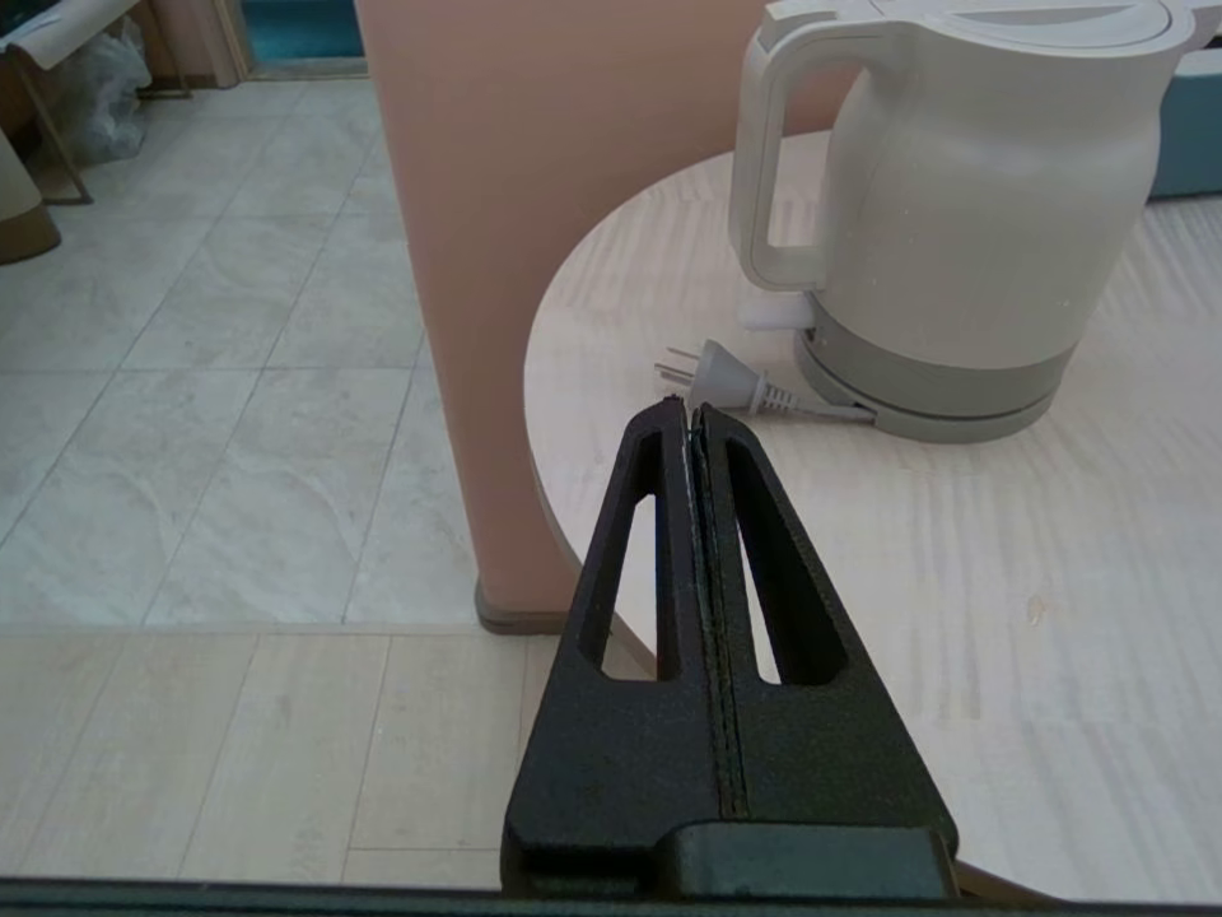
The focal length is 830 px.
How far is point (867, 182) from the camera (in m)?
0.364
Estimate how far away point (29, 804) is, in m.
1.066
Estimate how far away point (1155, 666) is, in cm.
33.3
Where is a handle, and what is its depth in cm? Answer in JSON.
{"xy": [797, 40], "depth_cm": 32.6}
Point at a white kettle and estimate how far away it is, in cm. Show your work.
Position in the image: (989, 173)
Endpoints: (730, 220), (1134, 220)
Span in pixels = 1134 - 730 = 404 px
Real span ≈ 17.4 cm
Distance from the camera = focal length · real span / span in pixels = 830 · 17.4 / 404 = 35.7 cm
